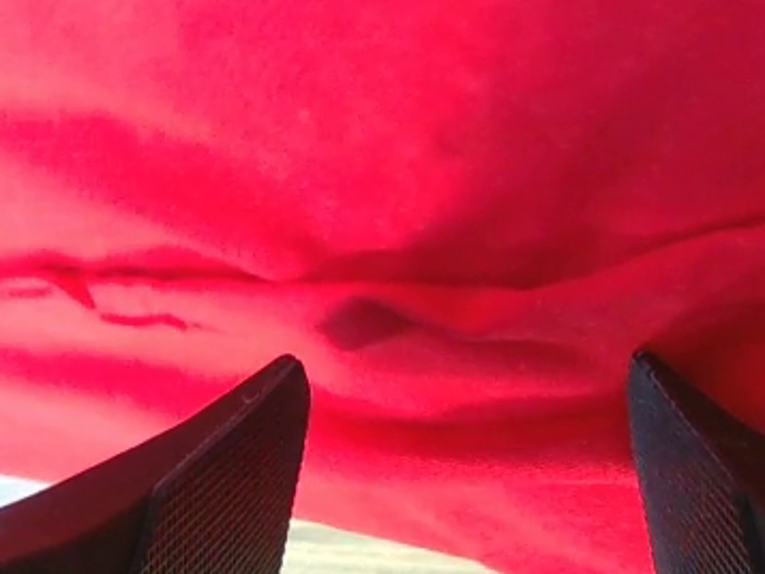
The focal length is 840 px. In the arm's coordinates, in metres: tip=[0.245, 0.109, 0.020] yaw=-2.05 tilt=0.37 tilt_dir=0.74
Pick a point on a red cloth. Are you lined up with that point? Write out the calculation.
Red cloth: at (446, 73)
Where the gripper would land: (475, 350)
Error right in the image ≈ -0.004 m
Error up in the image ≈ 0.054 m
Image right, in the arm's axes = (cos(yaw), sin(yaw)) = (cos(-2.05), sin(-2.05)) = (-0.461, -0.887)
Image up, in the arm's axes = (-sin(yaw), cos(yaw)) = (0.887, -0.461)
Move = error right · image right + error up · image up = -0.004 · (-0.461, -0.887) + 0.054 · (0.887, -0.461) = (0.050, -0.021) m
Target = tip + move = (0.245, 0.109) + (0.050, -0.021) = (0.295, 0.088) m
Distance to move = √(0.050² + (-0.021)²) = 0.054 m
Lined up (within 0.02 m)? 0.054 ≥ 0.02, so no
